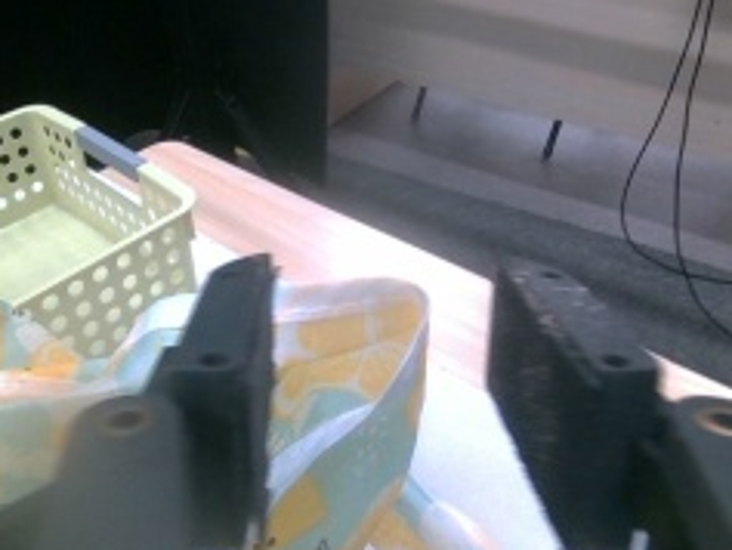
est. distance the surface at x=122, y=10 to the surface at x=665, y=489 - 1.34 meters
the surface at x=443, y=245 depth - 1.60 meters
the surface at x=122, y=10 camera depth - 1.21 meters
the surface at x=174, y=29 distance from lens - 1.30 meters
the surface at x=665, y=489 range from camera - 0.07 meters
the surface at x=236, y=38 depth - 1.33 meters
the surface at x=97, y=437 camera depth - 0.07 meters
